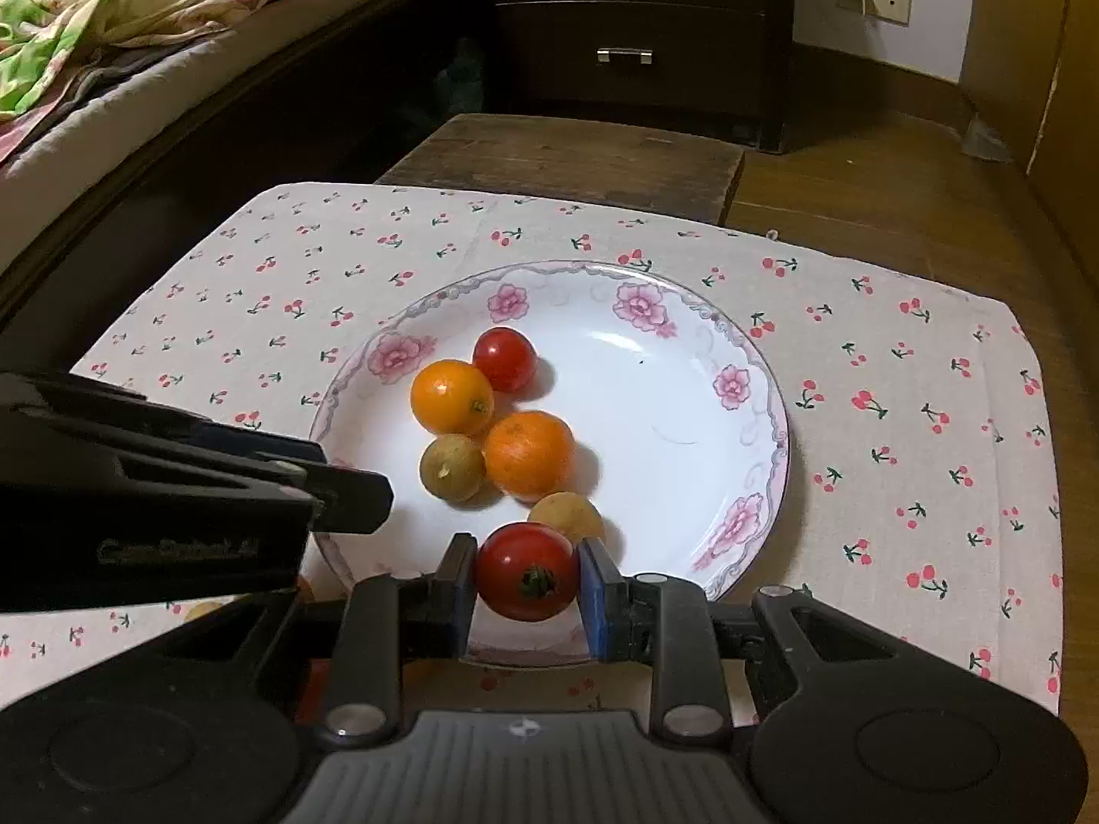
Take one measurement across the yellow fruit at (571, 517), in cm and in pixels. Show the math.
True size ~ 2.5 cm
Edges: (541, 500), (603, 535)
Size in pixels = sqrt((603 - 541)**2 + (535 - 500)**2) = 71 px
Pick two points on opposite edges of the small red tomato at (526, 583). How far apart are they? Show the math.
True size ~ 2.4 cm
Edges: (526, 522), (526, 621)
Size in pixels = 621 - 522 = 99 px
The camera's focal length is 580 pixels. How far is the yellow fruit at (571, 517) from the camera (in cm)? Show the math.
Distance = focal length * true size / size in pixels = 580 * 2.5 / 71 = 20.4 cm
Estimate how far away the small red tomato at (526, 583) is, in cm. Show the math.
Distance = focal length * true size / size in pixels = 580 * 2.4 / 99 = 14.1 cm
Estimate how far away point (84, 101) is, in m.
0.32
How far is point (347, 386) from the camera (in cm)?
24.3
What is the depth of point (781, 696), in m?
0.07
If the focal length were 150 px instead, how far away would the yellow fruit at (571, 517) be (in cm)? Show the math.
Distance = focal length * true size / size in pixels = 150 * 2.5 / 71 = 5.3 cm
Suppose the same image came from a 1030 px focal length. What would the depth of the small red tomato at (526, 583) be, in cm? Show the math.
Distance = focal length * true size / size in pixels = 1030 * 2.4 / 99 = 25.0 cm
